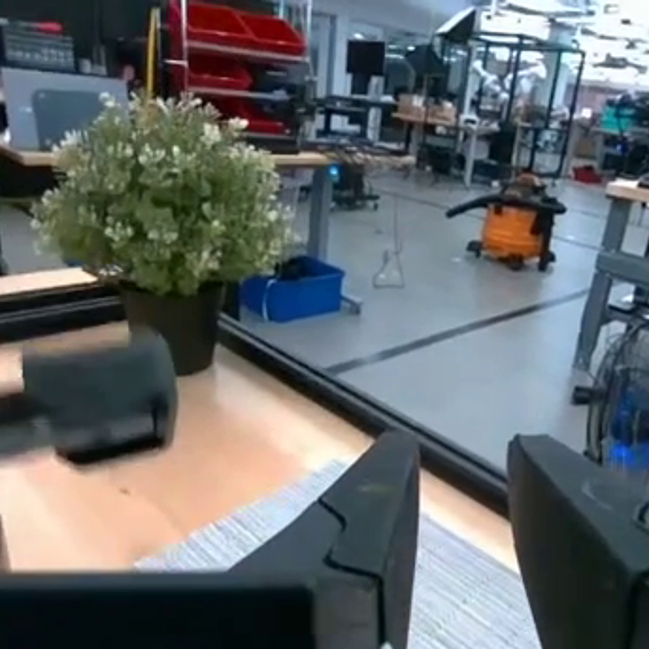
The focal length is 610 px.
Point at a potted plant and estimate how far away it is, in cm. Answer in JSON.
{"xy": [163, 214], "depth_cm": 41.8}
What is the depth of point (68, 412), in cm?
15.7
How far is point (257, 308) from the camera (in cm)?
297.1
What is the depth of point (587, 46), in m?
4.578
